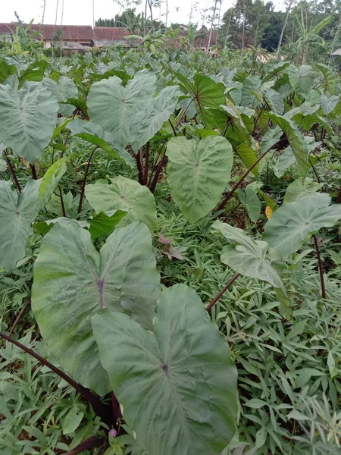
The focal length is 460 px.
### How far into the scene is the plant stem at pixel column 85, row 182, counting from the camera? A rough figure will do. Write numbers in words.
eight feet

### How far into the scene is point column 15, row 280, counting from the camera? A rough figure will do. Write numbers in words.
eight feet

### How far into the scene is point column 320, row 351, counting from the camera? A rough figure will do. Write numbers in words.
seven feet

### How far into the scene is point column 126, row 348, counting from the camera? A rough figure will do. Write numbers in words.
six feet

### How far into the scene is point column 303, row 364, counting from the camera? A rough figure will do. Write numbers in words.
seven feet

